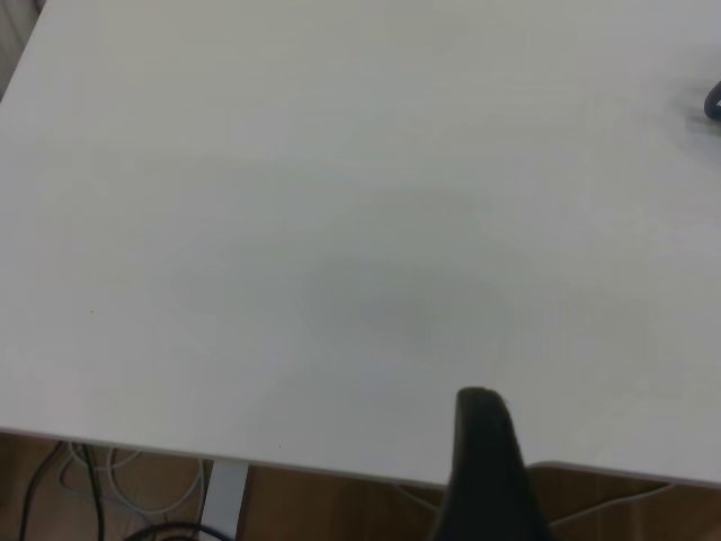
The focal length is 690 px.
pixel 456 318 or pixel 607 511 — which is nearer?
pixel 456 318

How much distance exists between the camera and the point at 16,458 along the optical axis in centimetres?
135.7

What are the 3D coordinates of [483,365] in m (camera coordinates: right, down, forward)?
(0.080, 0.060, 0.475)

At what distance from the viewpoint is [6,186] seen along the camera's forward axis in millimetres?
524

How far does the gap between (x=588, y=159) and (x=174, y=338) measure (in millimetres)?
346

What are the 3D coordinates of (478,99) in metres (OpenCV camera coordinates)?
(0.091, -0.149, 0.575)

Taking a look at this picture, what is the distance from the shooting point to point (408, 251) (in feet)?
1.678

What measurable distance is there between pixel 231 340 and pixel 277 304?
0.041 meters

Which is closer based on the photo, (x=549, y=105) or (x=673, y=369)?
(x=673, y=369)

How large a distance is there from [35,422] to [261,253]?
0.185 meters

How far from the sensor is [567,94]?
0.581 meters

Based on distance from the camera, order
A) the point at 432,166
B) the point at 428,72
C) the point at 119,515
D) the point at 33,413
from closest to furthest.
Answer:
1. the point at 33,413
2. the point at 432,166
3. the point at 428,72
4. the point at 119,515

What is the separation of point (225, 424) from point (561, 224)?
11.24 inches

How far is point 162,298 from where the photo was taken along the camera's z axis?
0.489m

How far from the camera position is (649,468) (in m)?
0.450

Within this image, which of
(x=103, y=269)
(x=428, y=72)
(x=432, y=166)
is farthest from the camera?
(x=428, y=72)

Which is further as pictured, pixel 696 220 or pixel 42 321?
pixel 696 220

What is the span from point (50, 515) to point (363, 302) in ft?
3.606

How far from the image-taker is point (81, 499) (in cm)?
132.4

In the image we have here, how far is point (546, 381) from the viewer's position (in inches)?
18.58

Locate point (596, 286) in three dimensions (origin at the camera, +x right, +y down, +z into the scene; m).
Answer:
(0.166, 0.006, 0.504)

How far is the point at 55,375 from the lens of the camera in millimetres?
462

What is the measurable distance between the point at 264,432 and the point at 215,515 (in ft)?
2.894
